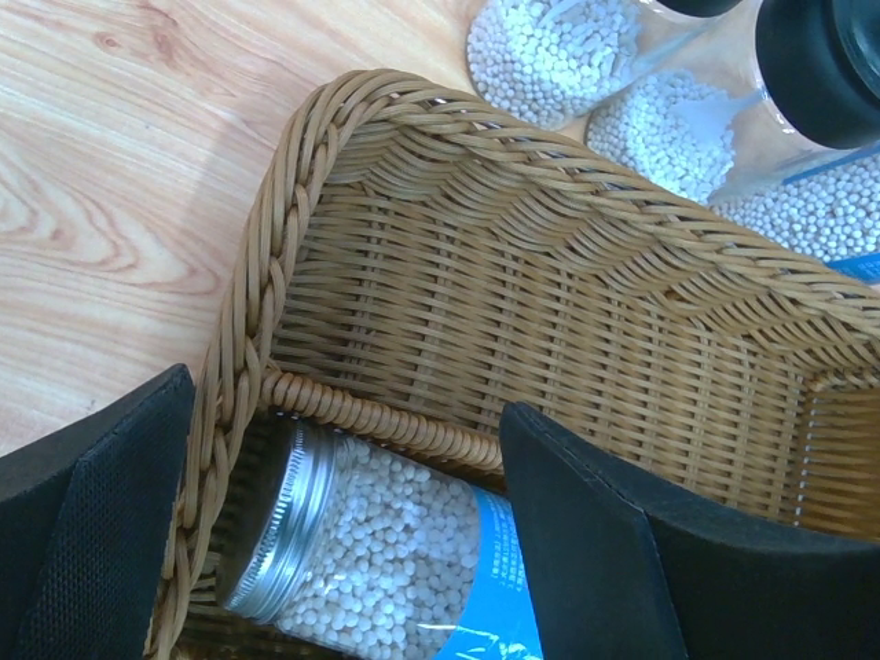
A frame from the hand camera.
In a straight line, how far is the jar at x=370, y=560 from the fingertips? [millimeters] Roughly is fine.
41
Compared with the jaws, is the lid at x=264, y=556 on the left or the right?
left
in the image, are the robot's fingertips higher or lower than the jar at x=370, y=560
higher
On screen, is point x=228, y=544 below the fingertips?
yes
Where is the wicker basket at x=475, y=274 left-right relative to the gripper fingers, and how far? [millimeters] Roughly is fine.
right: 44
